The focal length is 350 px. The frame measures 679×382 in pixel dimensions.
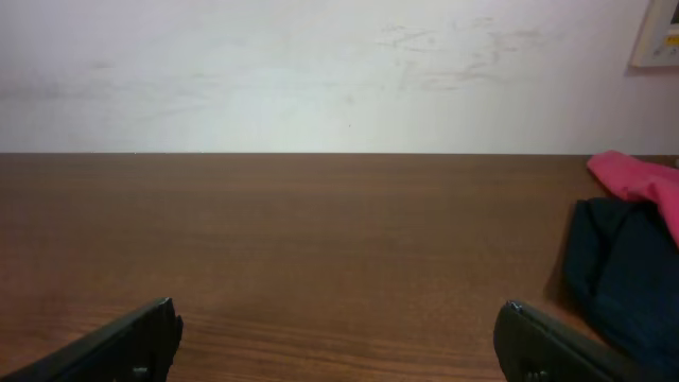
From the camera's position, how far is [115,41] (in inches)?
23.53

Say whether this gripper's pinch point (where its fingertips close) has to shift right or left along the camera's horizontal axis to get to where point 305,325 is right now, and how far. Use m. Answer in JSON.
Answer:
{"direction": "left", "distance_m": 0.028}

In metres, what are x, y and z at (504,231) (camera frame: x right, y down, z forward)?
(0.199, 0.050, 0.406)

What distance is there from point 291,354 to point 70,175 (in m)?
0.59

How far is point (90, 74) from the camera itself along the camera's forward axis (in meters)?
0.63

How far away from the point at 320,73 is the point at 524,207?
1.225 ft

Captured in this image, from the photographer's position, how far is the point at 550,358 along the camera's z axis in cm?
7.2

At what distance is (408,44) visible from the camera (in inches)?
21.29

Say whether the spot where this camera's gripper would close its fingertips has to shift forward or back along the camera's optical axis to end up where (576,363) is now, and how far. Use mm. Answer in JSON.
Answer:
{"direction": "back", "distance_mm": 30}

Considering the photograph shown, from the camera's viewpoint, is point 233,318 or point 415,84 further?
point 415,84

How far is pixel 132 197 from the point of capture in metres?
0.54

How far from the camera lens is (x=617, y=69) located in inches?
20.36

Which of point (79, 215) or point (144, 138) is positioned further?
point (144, 138)

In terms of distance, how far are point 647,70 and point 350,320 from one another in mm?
581

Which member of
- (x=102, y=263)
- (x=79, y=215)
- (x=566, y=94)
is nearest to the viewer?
(x=102, y=263)

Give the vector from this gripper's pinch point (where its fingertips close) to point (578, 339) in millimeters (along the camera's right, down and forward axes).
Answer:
(49, -5, -26)

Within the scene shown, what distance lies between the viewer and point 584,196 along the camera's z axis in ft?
1.52

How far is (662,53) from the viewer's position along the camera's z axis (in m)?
0.49

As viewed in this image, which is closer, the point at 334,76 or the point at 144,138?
the point at 334,76

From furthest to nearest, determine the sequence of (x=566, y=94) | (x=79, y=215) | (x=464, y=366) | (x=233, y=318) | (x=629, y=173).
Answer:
(x=566, y=94), (x=79, y=215), (x=629, y=173), (x=233, y=318), (x=464, y=366)

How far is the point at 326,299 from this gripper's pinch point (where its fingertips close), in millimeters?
246

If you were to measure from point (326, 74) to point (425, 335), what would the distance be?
440 mm

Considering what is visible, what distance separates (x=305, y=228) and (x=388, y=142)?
0.867 ft

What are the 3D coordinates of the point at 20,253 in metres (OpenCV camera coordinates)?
(-0.393, 0.079, 0.425)

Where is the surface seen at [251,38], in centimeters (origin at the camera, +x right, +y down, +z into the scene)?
(-14.0, -25.0, 56.7)

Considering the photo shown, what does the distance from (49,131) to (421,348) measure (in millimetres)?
828

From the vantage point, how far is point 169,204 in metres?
0.51
